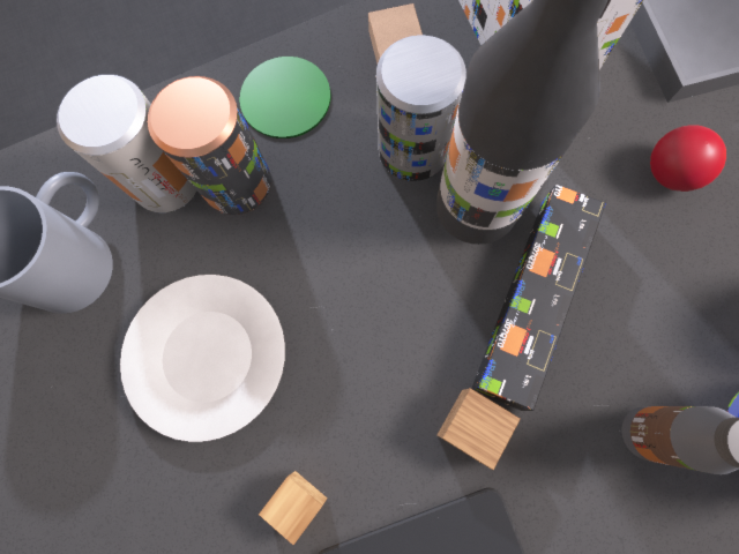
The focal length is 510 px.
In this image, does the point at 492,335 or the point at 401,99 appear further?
the point at 492,335

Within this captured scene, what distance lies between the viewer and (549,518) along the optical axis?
406mm

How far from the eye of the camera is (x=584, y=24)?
22.9 cm

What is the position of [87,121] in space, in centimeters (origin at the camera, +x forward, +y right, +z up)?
(36.9, -20.4, 11.2)

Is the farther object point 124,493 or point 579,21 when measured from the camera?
point 124,493

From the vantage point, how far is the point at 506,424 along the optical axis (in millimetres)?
384

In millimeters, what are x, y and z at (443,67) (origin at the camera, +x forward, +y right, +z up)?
(371, 54, 152)

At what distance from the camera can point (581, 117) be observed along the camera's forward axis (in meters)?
0.280

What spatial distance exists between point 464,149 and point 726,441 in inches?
9.28

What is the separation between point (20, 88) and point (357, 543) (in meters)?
1.764

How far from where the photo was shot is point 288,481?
387mm

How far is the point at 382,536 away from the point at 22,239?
0.401 metres

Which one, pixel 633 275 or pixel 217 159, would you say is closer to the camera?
pixel 217 159

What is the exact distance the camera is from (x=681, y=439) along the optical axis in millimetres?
336

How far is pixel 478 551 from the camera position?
1.295 feet

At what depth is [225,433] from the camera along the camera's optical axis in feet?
1.364

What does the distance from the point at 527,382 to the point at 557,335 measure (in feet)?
0.148
